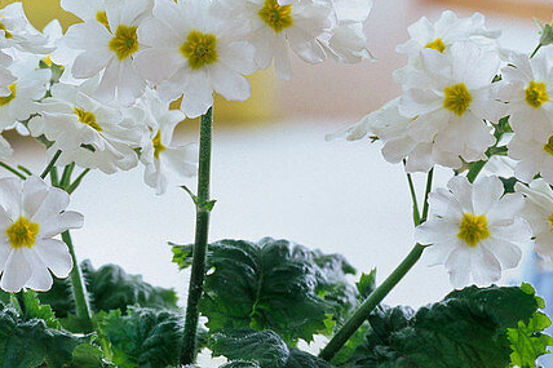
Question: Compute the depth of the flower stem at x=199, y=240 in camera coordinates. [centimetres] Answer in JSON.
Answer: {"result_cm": 81.5}

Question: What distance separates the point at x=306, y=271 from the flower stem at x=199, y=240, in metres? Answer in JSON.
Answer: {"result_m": 0.052}

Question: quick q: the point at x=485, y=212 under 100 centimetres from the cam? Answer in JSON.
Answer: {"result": true}

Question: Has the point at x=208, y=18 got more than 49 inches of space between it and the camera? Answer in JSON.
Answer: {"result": false}

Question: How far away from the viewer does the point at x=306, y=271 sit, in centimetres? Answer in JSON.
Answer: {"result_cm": 85.5}

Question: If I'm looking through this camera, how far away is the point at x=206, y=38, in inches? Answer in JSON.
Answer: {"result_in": 30.3}

